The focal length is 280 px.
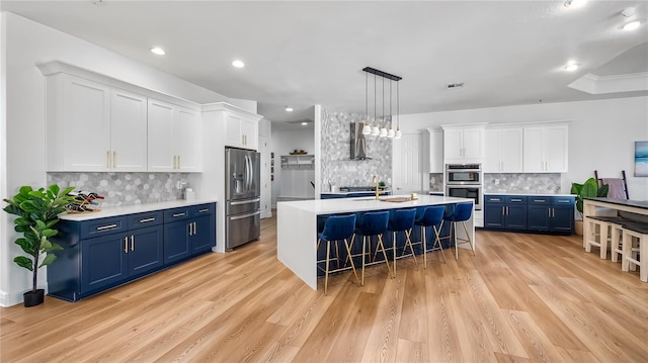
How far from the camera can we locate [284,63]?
396 cm

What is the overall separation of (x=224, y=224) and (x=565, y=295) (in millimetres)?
4475

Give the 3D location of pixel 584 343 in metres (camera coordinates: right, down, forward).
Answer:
(1.96, 1.22, 2.13)

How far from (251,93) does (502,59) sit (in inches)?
162

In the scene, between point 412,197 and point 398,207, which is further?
point 412,197

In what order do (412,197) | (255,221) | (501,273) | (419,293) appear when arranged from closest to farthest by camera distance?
(419,293) → (501,273) → (412,197) → (255,221)

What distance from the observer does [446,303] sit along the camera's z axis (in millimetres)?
2793

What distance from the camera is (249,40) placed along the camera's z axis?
131 inches

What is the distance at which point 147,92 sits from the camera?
3713 millimetres

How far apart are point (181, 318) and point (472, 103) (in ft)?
21.7

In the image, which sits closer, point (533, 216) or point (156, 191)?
point (156, 191)

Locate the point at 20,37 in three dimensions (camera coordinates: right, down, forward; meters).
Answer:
(-3.02, -1.43, 2.83)

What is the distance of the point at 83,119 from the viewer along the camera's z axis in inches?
122

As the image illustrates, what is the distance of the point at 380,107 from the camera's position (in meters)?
6.58

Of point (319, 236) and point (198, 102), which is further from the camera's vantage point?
point (198, 102)

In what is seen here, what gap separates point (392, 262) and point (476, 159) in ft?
12.1

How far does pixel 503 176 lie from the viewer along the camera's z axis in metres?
6.68

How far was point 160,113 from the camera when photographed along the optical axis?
396cm

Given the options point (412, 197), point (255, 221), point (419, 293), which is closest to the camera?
point (419, 293)

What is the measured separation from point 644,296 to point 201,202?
5432 millimetres

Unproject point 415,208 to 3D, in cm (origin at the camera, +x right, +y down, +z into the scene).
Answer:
(122, 36, 378)

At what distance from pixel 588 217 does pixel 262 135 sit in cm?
708

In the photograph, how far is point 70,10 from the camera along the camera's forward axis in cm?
274
